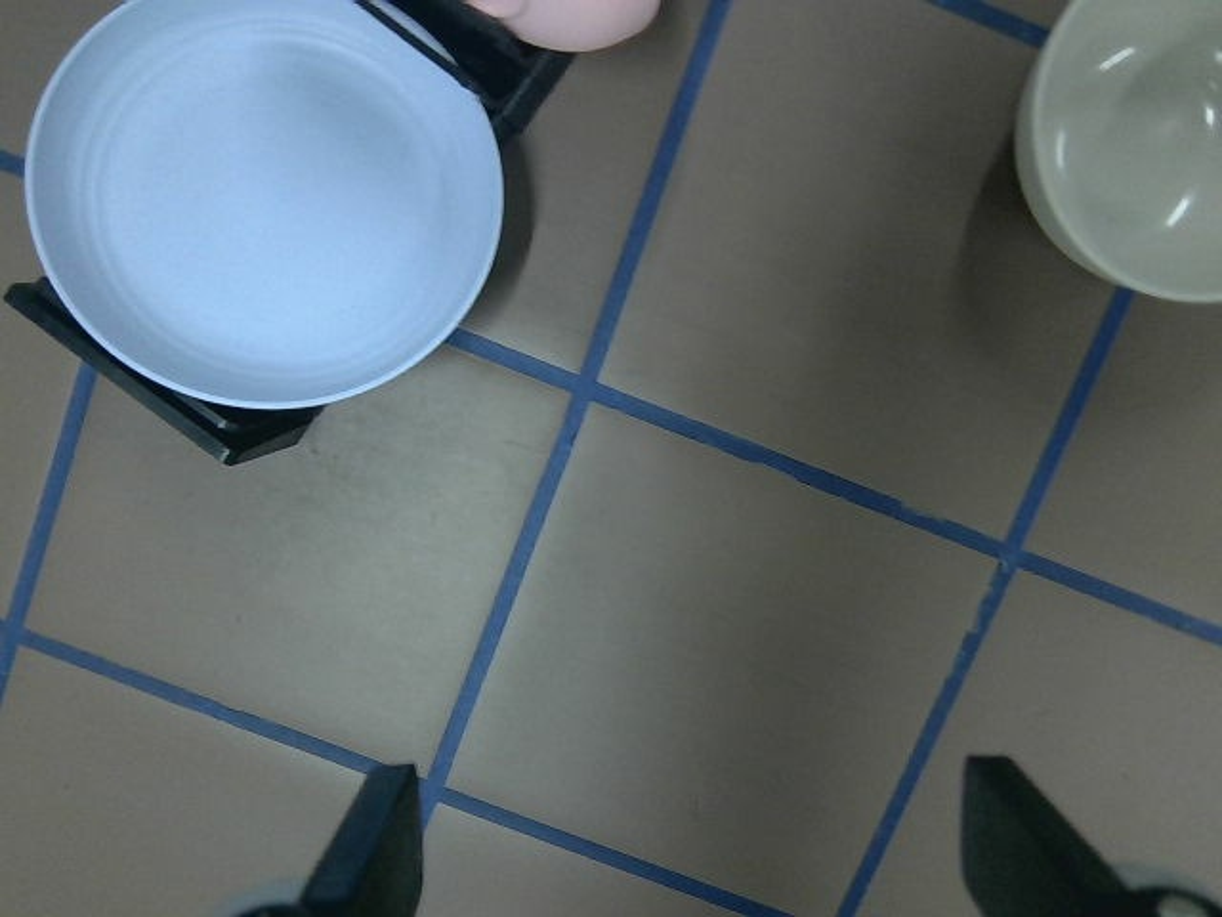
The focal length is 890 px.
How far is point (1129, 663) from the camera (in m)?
0.478
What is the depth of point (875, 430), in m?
0.461
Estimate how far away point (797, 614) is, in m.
0.475
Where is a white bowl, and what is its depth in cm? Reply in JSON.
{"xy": [264, 190], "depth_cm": 42.3}
